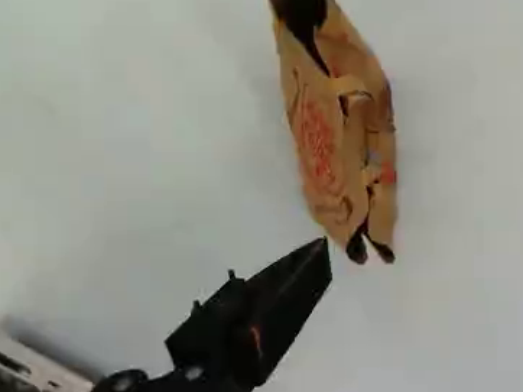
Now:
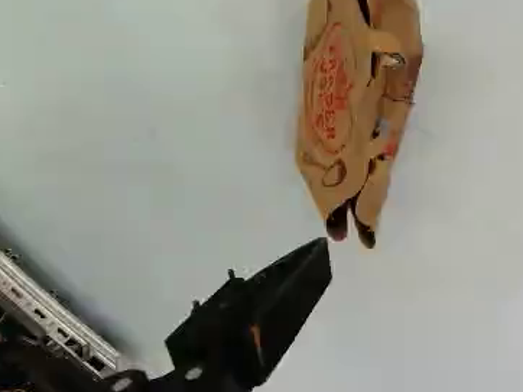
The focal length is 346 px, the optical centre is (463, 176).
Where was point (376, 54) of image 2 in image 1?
[342, 97]
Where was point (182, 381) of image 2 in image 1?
on the gripper
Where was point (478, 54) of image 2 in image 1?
[440, 68]
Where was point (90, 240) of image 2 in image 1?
[154, 344]
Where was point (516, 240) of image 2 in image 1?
out of view
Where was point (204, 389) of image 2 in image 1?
on the gripper
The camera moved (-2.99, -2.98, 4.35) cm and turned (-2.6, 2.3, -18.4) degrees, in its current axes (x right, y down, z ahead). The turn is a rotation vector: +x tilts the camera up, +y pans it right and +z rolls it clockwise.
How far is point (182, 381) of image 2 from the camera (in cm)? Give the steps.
Match in image 1: it moves with the camera, so can't triangulate
Depth: about 10.0 cm
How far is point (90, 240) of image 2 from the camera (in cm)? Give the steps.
Match in image 1: (154, 344)
Lens distortion: too large to triangulate
Depth: about 64.0 cm
